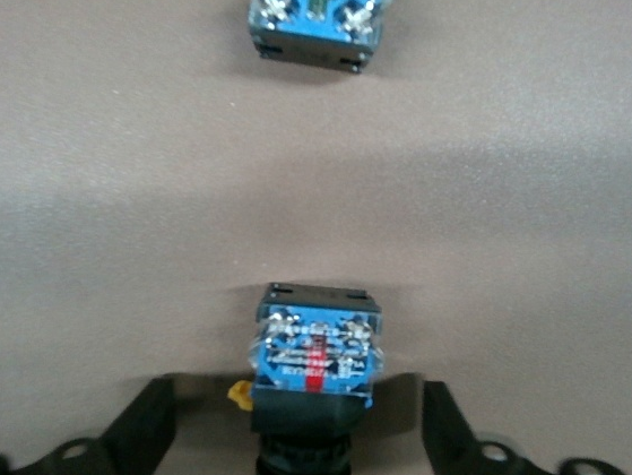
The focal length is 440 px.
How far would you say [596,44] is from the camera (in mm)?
139

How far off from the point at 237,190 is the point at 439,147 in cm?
6.6

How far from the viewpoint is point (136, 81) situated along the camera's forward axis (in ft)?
0.448

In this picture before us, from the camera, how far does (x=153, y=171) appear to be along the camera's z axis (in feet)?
0.459

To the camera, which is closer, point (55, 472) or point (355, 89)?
point (55, 472)

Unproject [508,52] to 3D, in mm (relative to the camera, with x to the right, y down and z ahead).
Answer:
(61, -59, 138)

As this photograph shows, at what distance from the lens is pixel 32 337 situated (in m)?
0.145

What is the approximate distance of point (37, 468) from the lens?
0.345 ft

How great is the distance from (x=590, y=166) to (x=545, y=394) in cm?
8.1

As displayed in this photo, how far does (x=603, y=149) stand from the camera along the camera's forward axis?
0.470 ft

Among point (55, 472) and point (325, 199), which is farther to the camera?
point (325, 199)

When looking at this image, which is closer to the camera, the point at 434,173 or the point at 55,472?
the point at 55,472

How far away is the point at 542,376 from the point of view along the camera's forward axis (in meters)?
0.152

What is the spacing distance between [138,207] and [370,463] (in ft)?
0.388

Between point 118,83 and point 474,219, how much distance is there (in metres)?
0.121

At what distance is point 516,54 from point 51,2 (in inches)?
5.66

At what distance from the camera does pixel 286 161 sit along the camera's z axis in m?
0.141

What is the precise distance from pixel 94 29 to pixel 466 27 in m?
0.115

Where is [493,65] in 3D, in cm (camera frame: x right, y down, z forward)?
(5.7, -5.5, 13.9)

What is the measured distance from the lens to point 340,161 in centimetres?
14.1

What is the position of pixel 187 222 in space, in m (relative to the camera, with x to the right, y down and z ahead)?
(-0.041, -0.005, 0.142)
